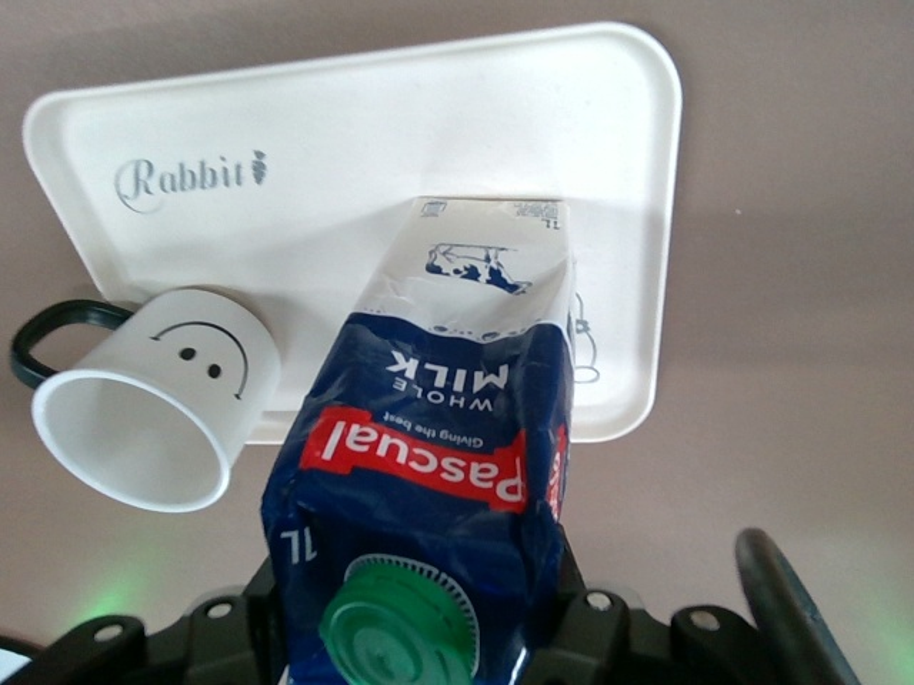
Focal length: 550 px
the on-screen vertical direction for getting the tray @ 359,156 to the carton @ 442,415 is down
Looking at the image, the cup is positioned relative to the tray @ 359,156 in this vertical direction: down.
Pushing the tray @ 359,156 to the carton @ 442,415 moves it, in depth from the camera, closer
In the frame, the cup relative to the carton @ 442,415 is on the left.
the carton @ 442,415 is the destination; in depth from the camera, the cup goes closer
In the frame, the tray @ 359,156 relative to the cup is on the right.
